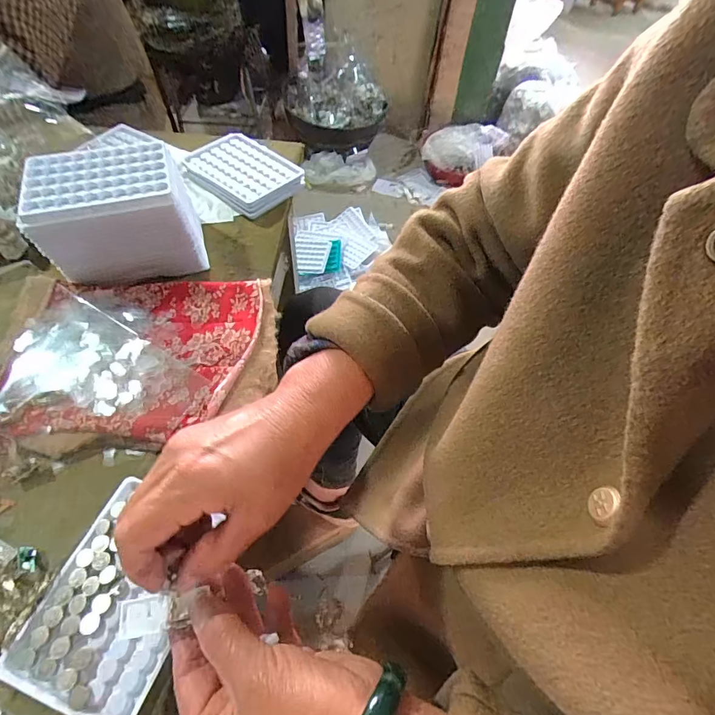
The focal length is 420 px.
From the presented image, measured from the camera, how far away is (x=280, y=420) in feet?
0.798

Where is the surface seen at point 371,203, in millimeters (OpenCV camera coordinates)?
(55, -618, 1668)

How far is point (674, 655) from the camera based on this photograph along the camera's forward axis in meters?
0.145

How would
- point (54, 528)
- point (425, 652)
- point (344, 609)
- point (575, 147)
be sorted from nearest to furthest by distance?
point (575, 147)
point (54, 528)
point (425, 652)
point (344, 609)

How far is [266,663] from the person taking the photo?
0.208 meters

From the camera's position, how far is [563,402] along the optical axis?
0.187m

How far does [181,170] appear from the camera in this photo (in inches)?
20.22

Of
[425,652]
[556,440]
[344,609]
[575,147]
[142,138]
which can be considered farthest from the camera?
[344,609]

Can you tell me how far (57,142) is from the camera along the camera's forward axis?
0.495 metres

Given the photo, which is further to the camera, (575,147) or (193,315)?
(193,315)

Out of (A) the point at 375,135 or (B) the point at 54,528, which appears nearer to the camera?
(B) the point at 54,528

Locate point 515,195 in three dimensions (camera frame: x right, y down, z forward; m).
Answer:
(0.100, -0.103, 0.264)

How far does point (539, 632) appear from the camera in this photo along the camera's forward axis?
0.173 meters

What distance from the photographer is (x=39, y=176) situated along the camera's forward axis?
0.362m

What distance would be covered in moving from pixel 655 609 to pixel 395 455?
299 millimetres

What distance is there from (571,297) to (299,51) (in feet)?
7.090

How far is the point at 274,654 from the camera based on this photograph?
212 millimetres

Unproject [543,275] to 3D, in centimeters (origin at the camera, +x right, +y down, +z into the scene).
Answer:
(8.5, -3.7, 18.9)

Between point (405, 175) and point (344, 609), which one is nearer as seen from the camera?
point (344, 609)

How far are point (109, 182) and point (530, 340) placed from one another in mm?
376

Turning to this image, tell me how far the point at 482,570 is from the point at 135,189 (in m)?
0.392

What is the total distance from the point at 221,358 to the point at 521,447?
26.8 centimetres

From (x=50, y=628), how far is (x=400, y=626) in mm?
263
